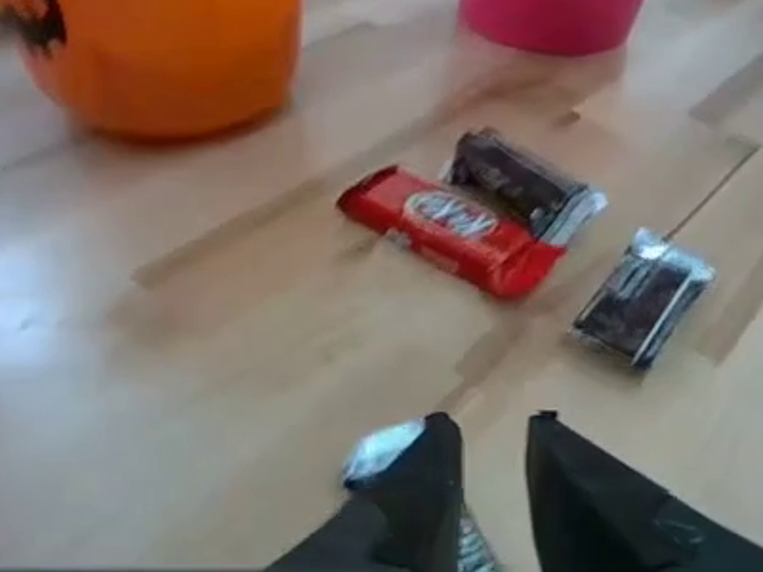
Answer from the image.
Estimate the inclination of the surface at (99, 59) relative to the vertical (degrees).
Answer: 11°
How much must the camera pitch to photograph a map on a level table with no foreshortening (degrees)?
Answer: 46°
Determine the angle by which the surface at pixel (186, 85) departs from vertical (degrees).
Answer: 12°
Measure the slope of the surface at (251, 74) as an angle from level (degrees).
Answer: 77°
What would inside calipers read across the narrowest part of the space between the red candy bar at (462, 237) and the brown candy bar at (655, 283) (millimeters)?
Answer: 19 mm
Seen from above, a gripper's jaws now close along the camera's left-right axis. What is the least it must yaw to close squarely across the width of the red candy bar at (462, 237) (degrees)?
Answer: 52°
